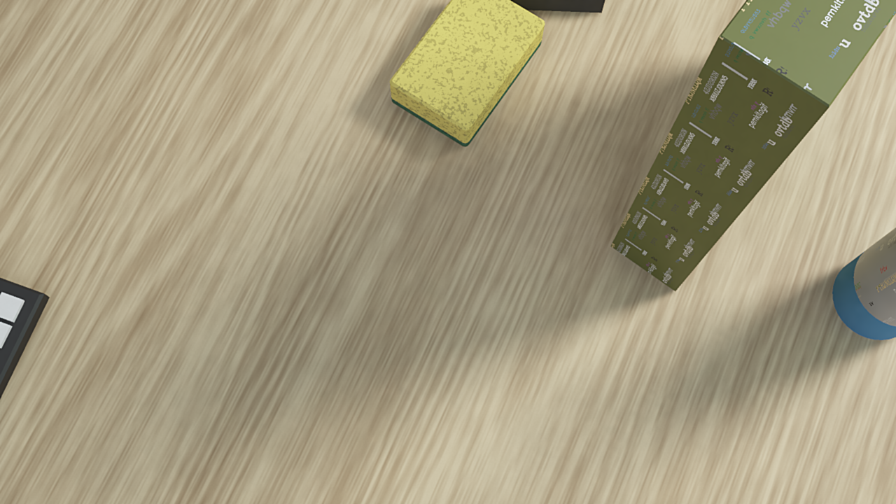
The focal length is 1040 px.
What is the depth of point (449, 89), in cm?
73.7
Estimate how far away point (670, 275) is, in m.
0.709
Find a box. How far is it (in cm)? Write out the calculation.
Location: (744, 123)
Opposite edges: (695, 82), (792, 150)
Size in the image = sqrt((792 - 695)**2 + (150 - 82)**2) = 118 px
True size ~ 5.5 cm
Depth = focal length * true size / size in the image = 1040 * 5.5 / 118 = 48.5 cm
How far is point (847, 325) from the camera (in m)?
0.720
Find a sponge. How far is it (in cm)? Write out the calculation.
Location: (466, 65)
Opposite edges: (426, 31), (507, 90)
Size in the image = sqrt((507 - 426)**2 + (90 - 31)**2) = 100 px
True size ~ 7.2 cm
Depth = focal length * true size / size in the image = 1040 * 7.2 / 100 = 74.9 cm
